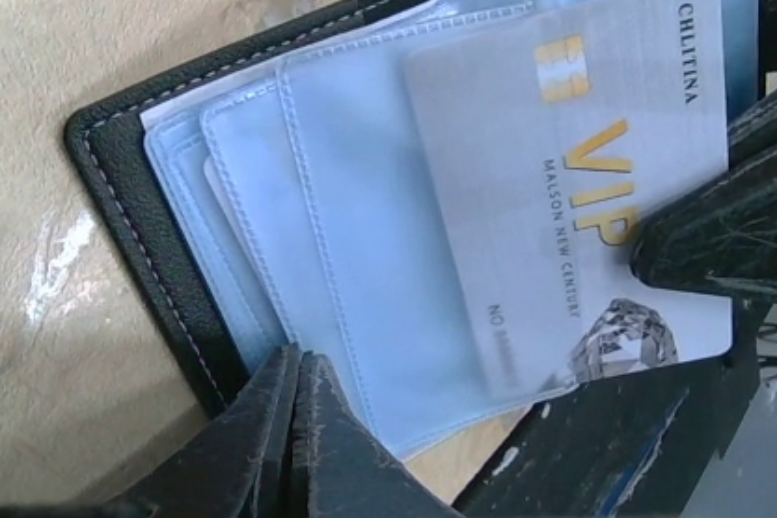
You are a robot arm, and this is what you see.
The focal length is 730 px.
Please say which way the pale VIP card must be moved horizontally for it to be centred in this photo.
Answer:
left
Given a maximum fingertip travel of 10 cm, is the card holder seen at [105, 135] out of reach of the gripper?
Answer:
no
